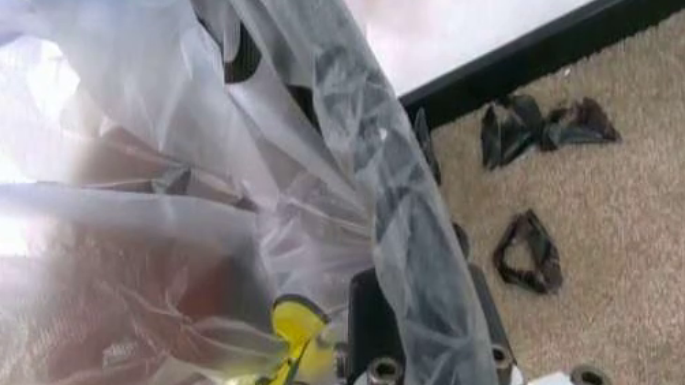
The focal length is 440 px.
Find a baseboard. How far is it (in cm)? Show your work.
Position in the image: (568, 30)
Edges: (595, 0), (615, 43)
Apparent span = sqrt((615 - 595)^2 + (43 - 0)^2) = 47 px
Physical span ≈ 4.5 cm
Depth = focal length * physical span / apparent span = 440 * 4.5 / 47 = 42.1 cm
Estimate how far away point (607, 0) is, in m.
0.41
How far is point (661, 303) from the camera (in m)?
0.36
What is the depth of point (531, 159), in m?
0.45
